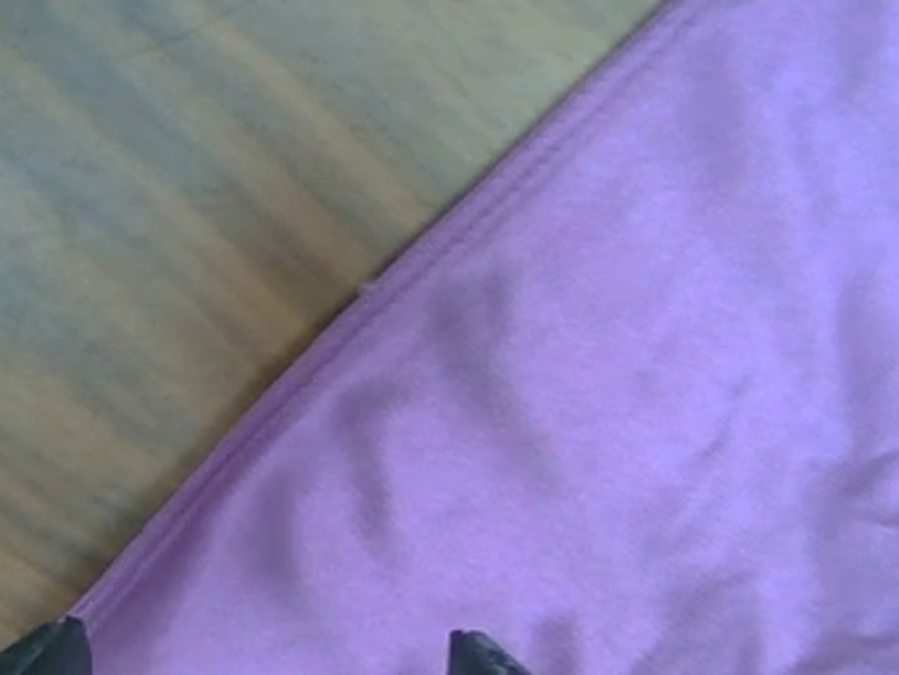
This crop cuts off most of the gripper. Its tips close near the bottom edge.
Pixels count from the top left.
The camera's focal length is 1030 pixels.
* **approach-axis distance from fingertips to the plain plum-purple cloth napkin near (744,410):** 68 millimetres
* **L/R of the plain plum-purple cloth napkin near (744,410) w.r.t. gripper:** right
